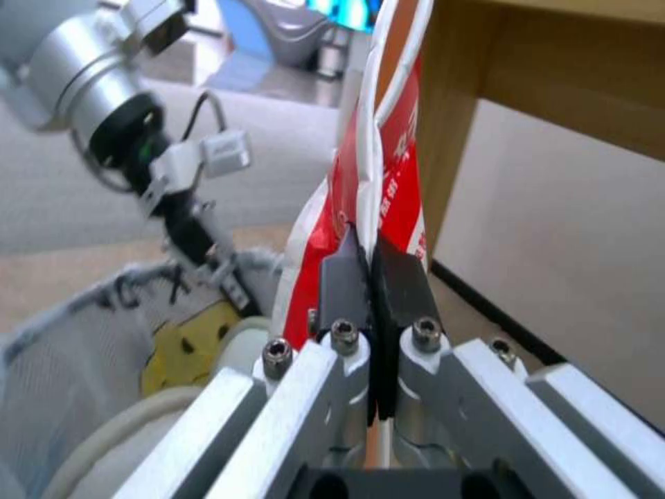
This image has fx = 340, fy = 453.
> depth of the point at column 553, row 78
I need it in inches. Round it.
about 34 inches
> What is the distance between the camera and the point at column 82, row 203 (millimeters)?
about 1178 millimeters
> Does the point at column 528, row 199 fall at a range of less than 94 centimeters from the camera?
no
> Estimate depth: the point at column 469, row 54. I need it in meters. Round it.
about 0.88 meters
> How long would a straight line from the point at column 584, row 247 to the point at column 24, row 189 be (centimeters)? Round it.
about 191 centimeters
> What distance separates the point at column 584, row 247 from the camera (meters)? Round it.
about 1.09 meters
